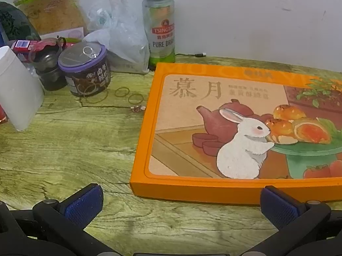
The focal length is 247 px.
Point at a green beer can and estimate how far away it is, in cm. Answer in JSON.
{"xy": [158, 30], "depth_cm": 47.4}
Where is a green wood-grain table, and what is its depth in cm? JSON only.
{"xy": [26, 153], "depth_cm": 39.5}
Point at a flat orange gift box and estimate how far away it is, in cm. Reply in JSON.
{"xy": [253, 127], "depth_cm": 36.1}
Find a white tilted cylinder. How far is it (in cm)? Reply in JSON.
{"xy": [11, 87], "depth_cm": 37.3}
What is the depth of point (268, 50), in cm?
55.5
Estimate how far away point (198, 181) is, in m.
0.302
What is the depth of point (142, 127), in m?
0.357
